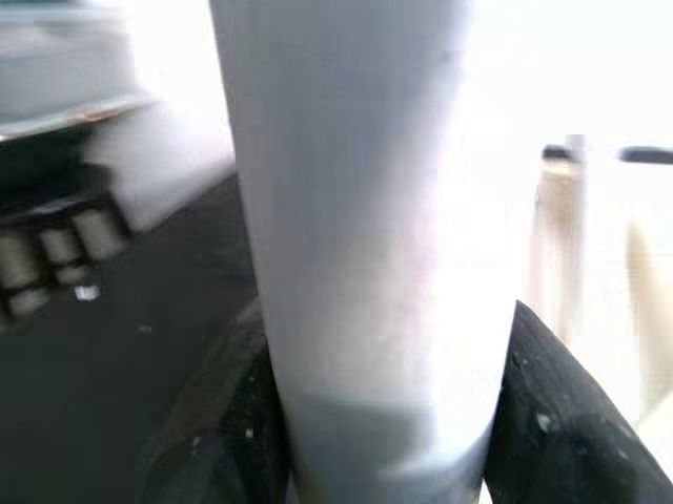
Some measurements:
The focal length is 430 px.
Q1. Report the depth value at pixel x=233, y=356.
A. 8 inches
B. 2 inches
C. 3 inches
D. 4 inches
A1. C

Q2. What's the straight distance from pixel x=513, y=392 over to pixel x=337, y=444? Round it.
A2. 1 inch.

